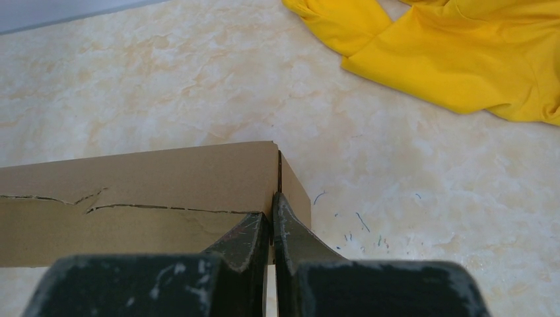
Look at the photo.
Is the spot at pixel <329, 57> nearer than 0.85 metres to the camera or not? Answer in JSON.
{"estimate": true}
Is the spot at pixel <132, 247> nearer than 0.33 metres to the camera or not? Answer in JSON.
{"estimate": true}
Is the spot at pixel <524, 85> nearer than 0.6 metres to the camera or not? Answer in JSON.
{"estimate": true}
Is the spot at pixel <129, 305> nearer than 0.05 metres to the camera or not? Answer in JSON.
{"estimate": true}
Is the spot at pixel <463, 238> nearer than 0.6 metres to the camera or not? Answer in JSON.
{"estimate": true}
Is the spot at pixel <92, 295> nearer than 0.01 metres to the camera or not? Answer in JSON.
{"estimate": false}
